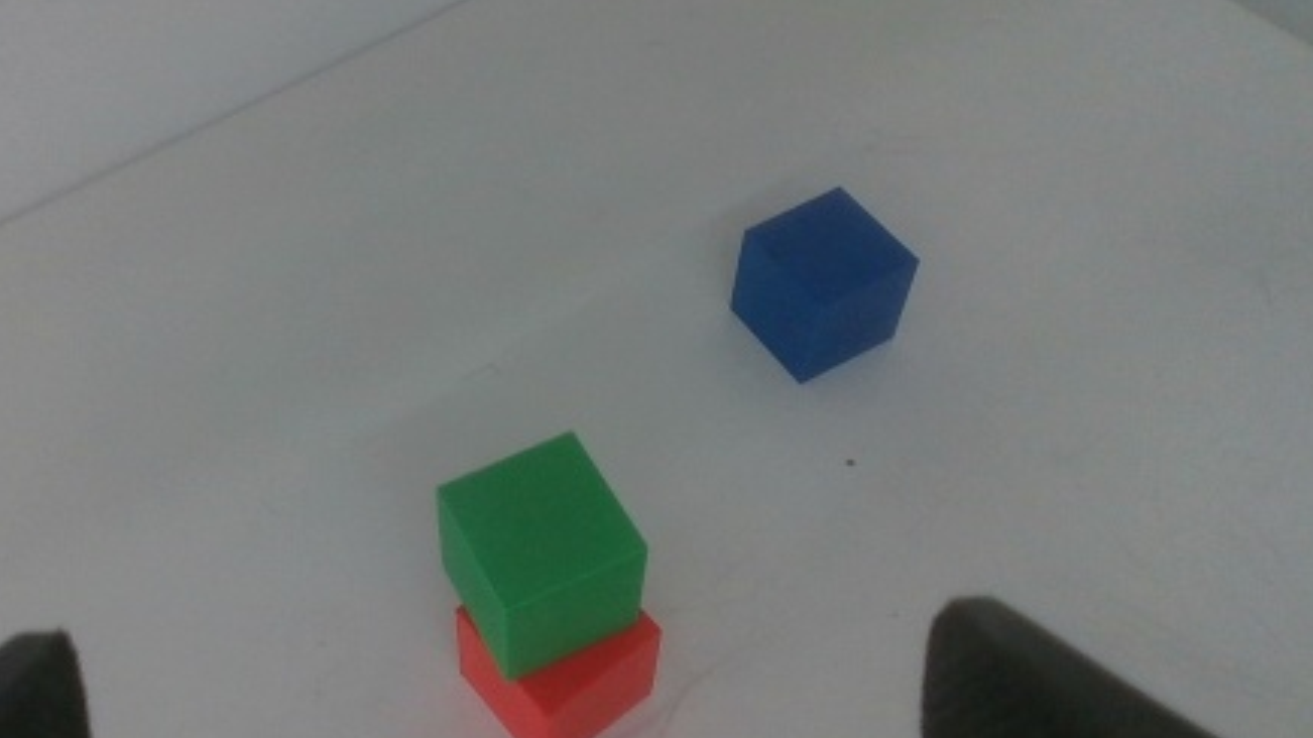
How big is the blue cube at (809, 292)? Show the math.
Real size ≈ 7.0 cm
Endpoints: (759, 339), (881, 226)
Size in the image = sqrt((881 - 759)^2 + (339 - 226)^2) = 166 px
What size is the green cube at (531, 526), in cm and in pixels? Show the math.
Real size ≈ 6.8 cm
Endpoints: (501, 461), (586, 645)
Size in the image = sqrt((586 - 501)^2 + (645 - 461)^2) = 203 px
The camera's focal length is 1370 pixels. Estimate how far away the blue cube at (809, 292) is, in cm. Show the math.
Distance = focal length * real size / size in the image = 1370 * 7.0 / 166 = 57.8 cm
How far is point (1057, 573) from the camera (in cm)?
52.2
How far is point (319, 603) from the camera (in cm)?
54.0
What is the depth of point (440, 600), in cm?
53.8
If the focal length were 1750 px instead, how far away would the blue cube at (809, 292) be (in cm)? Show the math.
Distance = focal length * real size / size in the image = 1750 * 7.0 / 166 = 73.8 cm
